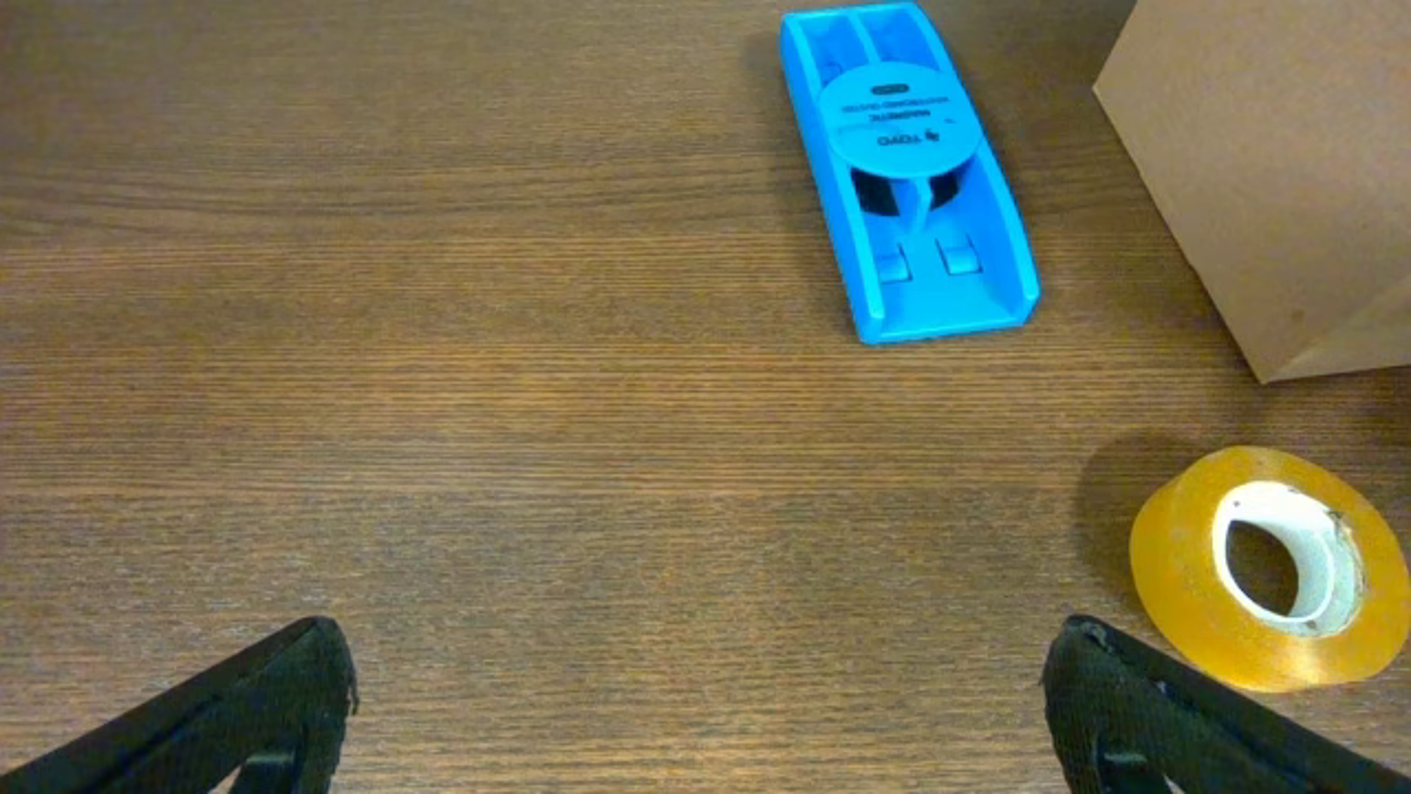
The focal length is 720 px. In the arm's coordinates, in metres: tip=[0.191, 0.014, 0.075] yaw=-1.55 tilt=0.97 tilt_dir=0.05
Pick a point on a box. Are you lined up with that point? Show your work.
Box: at (1251, 89)
Going straight down, the gripper lands at: (717, 718)
Offset right in the image ~ 0.150 m
Offset up in the image ~ 0.154 m
Image right, in the arm's axes = (cos(yaw), sin(yaw)) = (cos(-1.55), sin(-1.55)) = (0.021, -1.000)
Image up, in the arm's axes = (-sin(yaw), cos(yaw)) = (1.000, 0.021)
Move = offset right * image right + offset up * image up = 0.150 * (0.021, -1.000) + 0.154 * (1.000, 0.021) = (0.157, -0.147) m
Goal = tip + move = (0.191, 0.014) + (0.157, -0.147) = (0.348, -0.133) m
Distance to move = sqrt(0.157**2 + (-0.147)**2) = 0.215 m
Lined up (within 0.02 m)? 0.215 >= 0.02, so no
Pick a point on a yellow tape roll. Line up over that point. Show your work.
Yellow tape roll: at (1330, 642)
Going straight down, the gripper lands at: (717, 718)
Offset right in the image ~ 0.138 m
Offset up in the image ~ 0.013 m
Image right, in the arm's axes = (cos(yaw), sin(yaw)) = (cos(-1.55), sin(-1.55)) = (0.021, -1.000)
Image up, in the arm's axes = (-sin(yaw), cos(yaw)) = (1.000, 0.021)
Move = offset right * image right + offset up * image up = 0.138 * (0.021, -1.000) + 0.013 * (1.000, 0.021) = (0.016, -0.138) m
Goal = tip + move = (0.191, 0.014) + (0.016, -0.138) = (0.207, -0.124) m
Distance to move = sqrt(0.016**2 + (-0.138)**2) = 0.139 m
Already lined up (within 0.02 m)? 0.139 >= 0.02, so no
